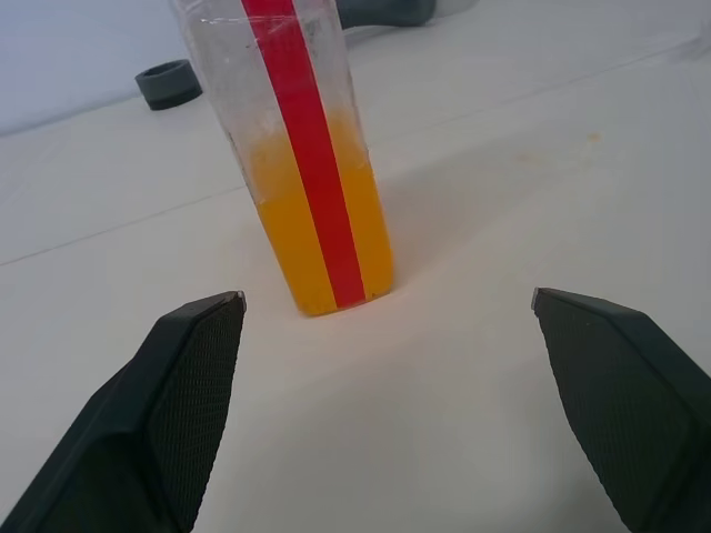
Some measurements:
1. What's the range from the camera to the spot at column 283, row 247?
approximately 15.9 cm
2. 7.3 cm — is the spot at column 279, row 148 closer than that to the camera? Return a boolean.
false
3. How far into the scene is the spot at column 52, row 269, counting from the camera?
approximately 26.3 cm
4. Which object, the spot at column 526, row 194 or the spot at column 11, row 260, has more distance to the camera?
the spot at column 11, row 260
